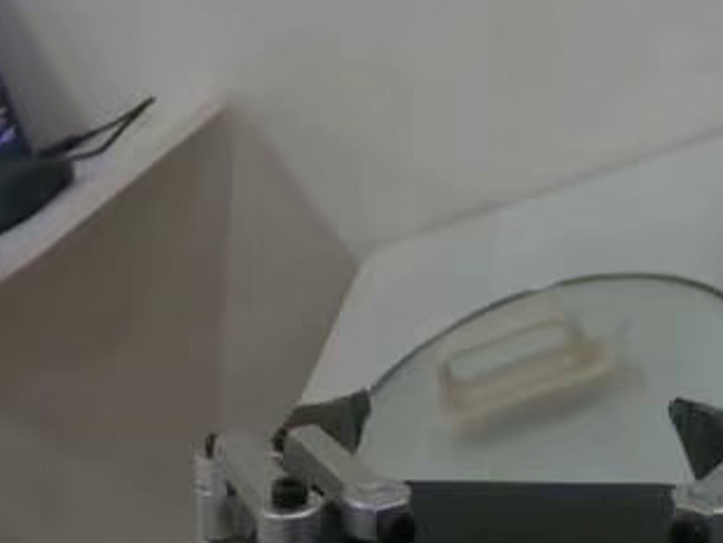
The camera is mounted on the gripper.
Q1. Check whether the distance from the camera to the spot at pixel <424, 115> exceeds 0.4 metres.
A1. Yes.

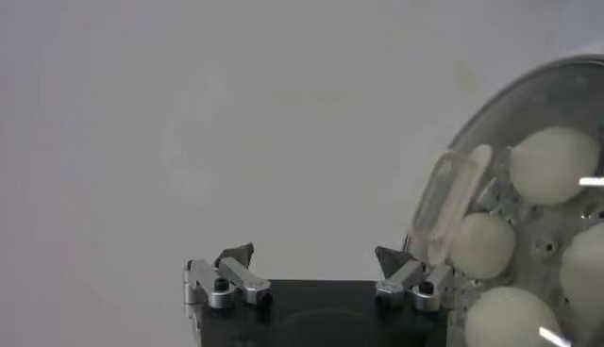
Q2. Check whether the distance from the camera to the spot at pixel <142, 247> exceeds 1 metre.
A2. No.

